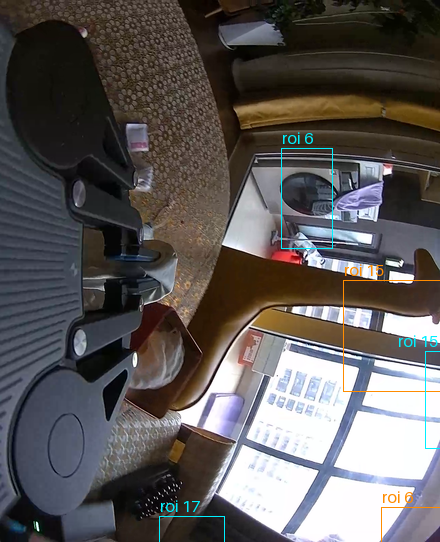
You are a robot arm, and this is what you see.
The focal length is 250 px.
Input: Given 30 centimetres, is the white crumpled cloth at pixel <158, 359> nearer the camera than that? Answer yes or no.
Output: No
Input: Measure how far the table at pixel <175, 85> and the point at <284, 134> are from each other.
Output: 122.5 centimetres
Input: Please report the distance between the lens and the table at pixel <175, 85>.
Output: 41.2 centimetres
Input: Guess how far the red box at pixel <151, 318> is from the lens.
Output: 41.7 centimetres
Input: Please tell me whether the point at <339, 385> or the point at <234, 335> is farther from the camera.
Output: The point at <339, 385>
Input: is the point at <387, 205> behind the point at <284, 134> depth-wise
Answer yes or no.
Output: Yes
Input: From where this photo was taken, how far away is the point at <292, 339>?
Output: 102.5 centimetres
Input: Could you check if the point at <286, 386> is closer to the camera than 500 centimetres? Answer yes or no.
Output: Yes
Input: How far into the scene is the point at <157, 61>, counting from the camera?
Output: 35.6 centimetres
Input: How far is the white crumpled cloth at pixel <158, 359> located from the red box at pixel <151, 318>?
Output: 8.4 centimetres
